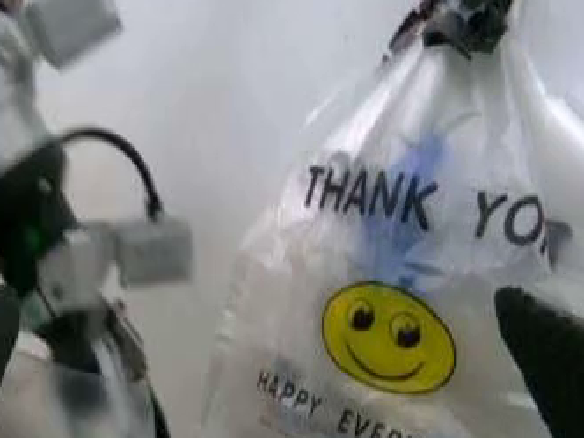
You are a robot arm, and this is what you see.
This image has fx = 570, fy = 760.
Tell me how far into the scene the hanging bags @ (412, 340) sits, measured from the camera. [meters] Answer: 0.440 m
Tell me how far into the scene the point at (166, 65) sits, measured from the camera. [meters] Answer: 0.732 m
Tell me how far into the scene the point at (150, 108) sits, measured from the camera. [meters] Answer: 0.739 m
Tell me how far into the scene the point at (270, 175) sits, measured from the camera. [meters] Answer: 0.619 m
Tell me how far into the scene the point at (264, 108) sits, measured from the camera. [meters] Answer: 0.635 m
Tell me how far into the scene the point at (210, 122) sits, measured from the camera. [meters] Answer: 0.677 m
